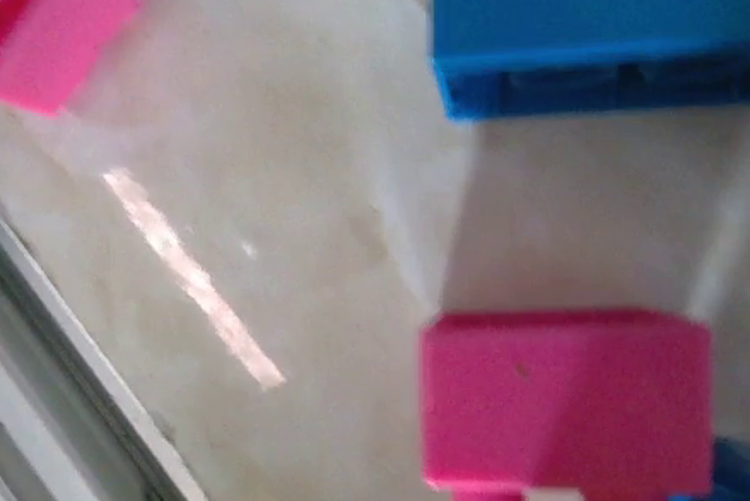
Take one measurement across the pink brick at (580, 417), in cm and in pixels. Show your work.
Real size ≈ 3.1 cm
Edge pixels: (421, 417), (711, 417)
Size in the image = 711 - 421 = 290 px
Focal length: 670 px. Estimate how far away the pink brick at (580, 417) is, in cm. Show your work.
Distance from the camera = focal length * real size / size in the image = 670 * 3.1 / 290 = 7.2 cm
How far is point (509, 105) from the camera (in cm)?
9.9
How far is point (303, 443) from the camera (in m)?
0.119
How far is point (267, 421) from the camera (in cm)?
12.0
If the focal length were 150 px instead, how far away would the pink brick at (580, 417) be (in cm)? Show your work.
Distance from the camera = focal length * real size / size in the image = 150 * 3.1 / 290 = 1.6 cm
